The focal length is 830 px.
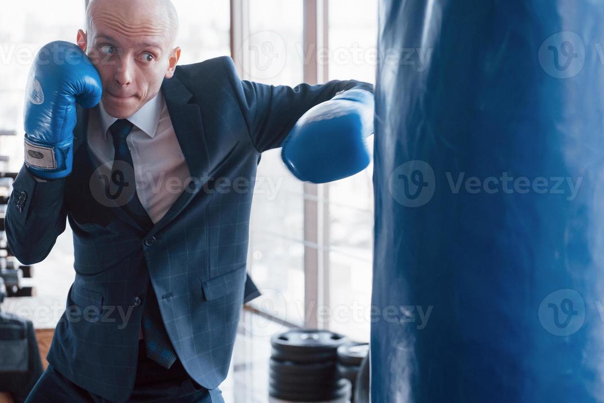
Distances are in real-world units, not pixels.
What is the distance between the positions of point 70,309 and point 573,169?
49.5 inches

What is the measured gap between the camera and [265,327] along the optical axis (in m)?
6.55

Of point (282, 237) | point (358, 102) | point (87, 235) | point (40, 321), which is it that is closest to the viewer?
point (358, 102)

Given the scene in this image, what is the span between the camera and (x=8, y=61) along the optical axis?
22.1 feet

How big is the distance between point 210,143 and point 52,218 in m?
0.39

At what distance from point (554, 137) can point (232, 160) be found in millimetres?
950

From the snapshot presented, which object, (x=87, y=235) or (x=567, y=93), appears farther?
(x=87, y=235)

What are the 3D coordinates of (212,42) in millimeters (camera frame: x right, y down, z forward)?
(-752, -1337, 6940)

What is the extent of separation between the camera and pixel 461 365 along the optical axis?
3.91 ft

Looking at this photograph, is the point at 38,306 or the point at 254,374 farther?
the point at 254,374

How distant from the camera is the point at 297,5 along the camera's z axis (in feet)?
19.8

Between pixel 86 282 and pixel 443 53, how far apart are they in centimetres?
111

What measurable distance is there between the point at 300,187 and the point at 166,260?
4412 millimetres

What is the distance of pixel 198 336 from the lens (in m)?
1.91

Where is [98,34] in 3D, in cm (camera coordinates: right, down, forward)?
(-42, -34, 169)

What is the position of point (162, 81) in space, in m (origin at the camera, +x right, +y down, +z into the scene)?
(-0.33, -0.28, 1.95)

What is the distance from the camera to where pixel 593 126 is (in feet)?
3.88

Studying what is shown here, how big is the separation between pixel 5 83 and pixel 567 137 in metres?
6.37

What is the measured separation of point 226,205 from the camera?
1.95 m

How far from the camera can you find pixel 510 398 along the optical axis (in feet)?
3.86

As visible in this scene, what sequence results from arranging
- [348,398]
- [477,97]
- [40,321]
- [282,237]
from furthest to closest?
[282,237] > [348,398] > [40,321] > [477,97]

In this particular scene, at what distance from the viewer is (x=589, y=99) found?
1.18 meters

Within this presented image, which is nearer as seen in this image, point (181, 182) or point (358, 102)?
point (358, 102)
